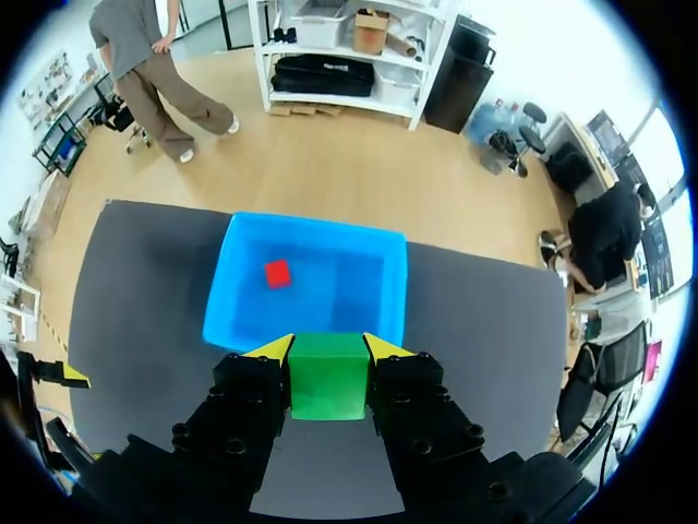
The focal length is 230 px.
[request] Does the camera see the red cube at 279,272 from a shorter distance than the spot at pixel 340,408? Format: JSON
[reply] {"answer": false}
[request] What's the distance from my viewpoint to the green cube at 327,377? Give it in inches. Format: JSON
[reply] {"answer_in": 3.4}
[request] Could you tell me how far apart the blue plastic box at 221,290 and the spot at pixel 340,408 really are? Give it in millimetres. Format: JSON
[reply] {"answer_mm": 219}
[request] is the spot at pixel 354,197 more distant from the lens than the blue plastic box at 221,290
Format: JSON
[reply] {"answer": true}
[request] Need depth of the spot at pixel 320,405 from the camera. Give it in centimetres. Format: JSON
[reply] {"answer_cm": 8.4}
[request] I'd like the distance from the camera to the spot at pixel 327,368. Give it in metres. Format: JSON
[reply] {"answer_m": 0.086}
